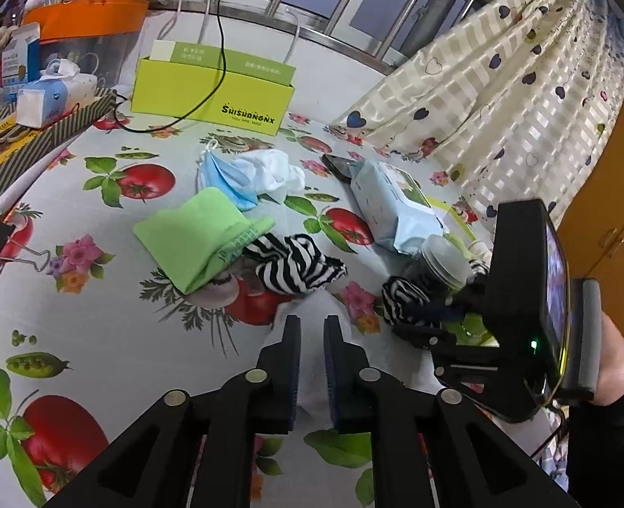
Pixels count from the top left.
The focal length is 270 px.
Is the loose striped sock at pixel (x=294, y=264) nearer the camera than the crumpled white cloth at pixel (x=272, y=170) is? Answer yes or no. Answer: yes
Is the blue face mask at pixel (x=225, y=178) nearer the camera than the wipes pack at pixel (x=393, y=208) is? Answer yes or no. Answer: yes
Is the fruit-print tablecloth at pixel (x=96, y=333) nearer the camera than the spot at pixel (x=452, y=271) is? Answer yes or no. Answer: yes
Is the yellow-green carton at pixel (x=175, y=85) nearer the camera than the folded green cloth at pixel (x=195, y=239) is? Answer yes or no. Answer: no
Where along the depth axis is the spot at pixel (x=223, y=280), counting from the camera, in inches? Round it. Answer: I'd say 8 inches.
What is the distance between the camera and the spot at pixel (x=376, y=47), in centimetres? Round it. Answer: I'd say 52 centimetres.
